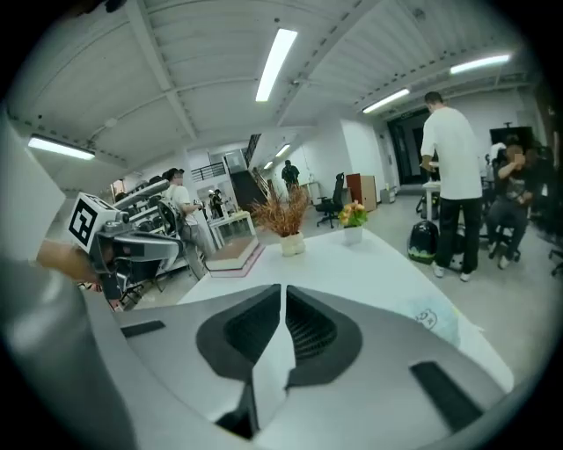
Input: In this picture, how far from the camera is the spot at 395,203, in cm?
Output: That's 289.0 cm.
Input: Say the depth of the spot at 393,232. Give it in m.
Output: 1.720 m or so.
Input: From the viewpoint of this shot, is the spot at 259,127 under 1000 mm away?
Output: No
